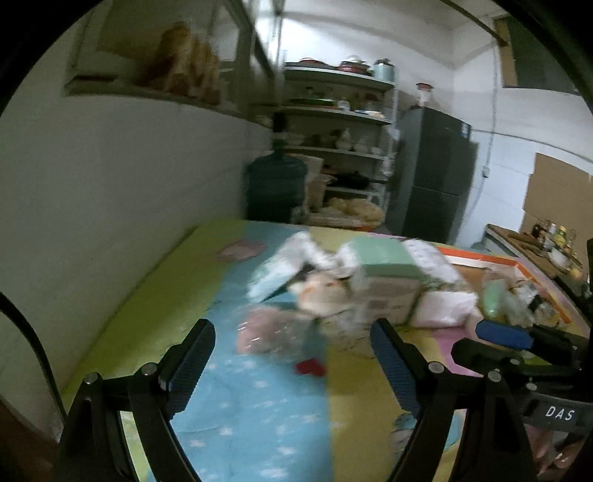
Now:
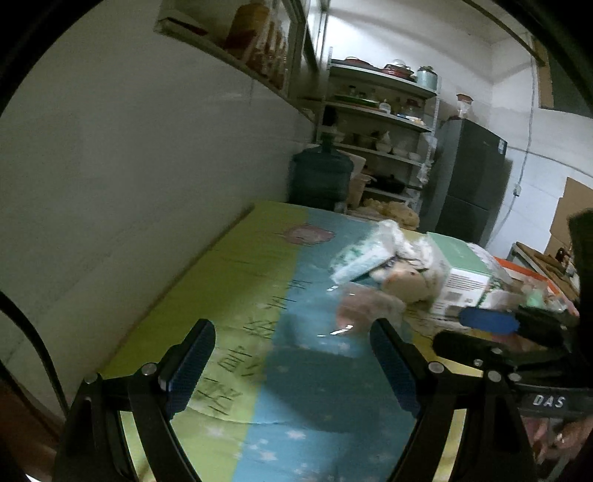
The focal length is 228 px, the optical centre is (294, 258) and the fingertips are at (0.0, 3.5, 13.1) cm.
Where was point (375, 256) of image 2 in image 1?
[280, 273]
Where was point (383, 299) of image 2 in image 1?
[280, 318]
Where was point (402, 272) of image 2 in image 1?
[318, 284]
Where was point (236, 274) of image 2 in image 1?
[167, 299]
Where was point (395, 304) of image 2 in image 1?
[296, 321]
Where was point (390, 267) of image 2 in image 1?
[306, 279]
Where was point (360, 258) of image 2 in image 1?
[268, 275]
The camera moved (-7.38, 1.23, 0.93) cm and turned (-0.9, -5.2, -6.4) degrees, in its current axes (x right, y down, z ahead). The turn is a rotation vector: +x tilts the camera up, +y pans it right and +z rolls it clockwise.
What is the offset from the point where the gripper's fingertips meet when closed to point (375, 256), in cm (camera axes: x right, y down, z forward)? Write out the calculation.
Match in image 1: (280, 273)
Lens distortion: small
Corrected for the turn = (280, 273) rotated by (0.9, 5.2, 6.4) degrees = (299, 269)
Disparity in x = 299 - 375 = -76 px
Pixels from centre = 299 - 294 = 5 px
Depth = (focal length * move right - pixels from centre * move ahead) / disparity = (228 * (-7.38) - 5 * 0.93) / (-76) = (-1682.64 - 4.65) / (-76) = -1687.29 / (-76) = 22.2 cm
Right of the camera ~ 8.3 cm
Down from the camera ~ -0.2 cm
Offset = (right, down, depth) - fingertips = (8.3, -0.2, 22.2) - (0.0, 3.5, 13.1) = (8.3, -3.7, 9.1) cm
Between the fingers? no
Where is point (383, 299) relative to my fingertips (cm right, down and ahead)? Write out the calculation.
Match in image 1: (280, 318)
Lens distortion: small
Corrected for the turn = (280, 318) rotated by (0.9, 5.2, 6.4) degrees = (294, 313)
Disparity in x = 294 - 383 = -89 px
Pixels from centre = 294 - 294 = 0 px
Depth = (focal length * move right - pixels from centre * move ahead) / disparity = (228 * (-7.38) - 0 * 0.93) / (-89) = (-1682.64 - 0) / (-89) = -1682.64 / (-89) = 18.9 cm
Right of the camera ~ 7.9 cm
Down from the camera ~ 3.6 cm
Offset = (right, down, depth) - fingertips = (7.9, 3.6, 18.9) - (0.0, 3.5, 13.1) = (7.9, 0.1, 5.8) cm
Between the fingers? no
